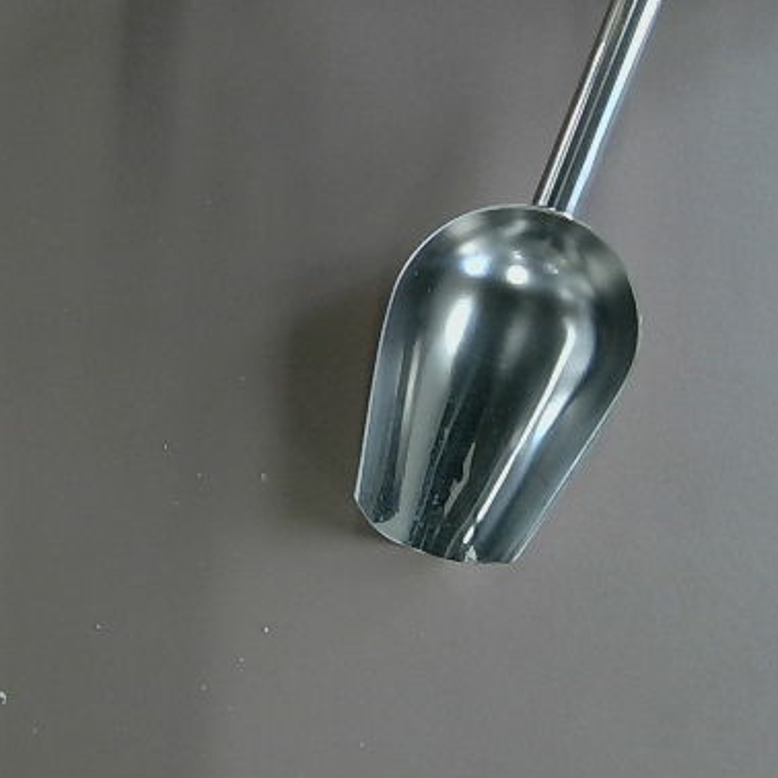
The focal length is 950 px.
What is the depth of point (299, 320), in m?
0.404
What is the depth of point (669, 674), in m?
0.392
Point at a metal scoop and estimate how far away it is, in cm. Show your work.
Location: (507, 346)
Endpoints: (449, 223), (636, 316)
Span in pixels = √((636 - 449)² + (316 - 223)²) = 209 px
Physical span ≈ 7.9 cm
Distance = focal length · physical span / span in pixels = 950 · 7.9 / 209 = 35.9 cm
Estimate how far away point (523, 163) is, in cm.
40.8
